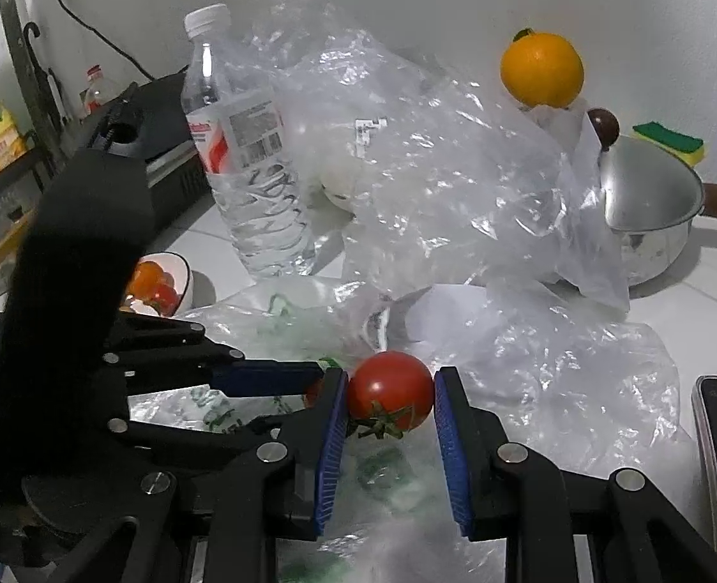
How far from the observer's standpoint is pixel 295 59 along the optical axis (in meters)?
0.361

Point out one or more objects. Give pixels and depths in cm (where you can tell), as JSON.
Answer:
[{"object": "steel pot", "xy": [651, 202], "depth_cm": 23.3}, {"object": "water bottle", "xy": [242, 164]}, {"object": "orange", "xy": [543, 68], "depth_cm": 32.0}, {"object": "red tomato", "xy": [389, 391], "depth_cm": 11.3}]

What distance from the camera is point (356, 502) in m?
0.174

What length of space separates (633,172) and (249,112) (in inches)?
11.42

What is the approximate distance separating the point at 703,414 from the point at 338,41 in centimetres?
44.5

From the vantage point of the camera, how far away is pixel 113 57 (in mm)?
663

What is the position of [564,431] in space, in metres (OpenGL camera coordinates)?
(0.083, -0.059, -0.137)

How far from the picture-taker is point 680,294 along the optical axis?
208mm

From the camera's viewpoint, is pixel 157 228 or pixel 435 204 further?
pixel 157 228

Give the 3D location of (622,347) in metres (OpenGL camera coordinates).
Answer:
(0.103, -0.023, -0.128)

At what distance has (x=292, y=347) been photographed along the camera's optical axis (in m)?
0.253

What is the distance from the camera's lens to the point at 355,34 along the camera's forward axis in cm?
36.0

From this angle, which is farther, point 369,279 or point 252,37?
point 252,37

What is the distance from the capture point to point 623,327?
5.39 inches

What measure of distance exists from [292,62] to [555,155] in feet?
1.079

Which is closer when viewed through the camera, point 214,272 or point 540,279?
point 540,279

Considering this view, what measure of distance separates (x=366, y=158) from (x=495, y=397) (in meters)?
0.142

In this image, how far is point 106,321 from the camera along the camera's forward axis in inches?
2.88
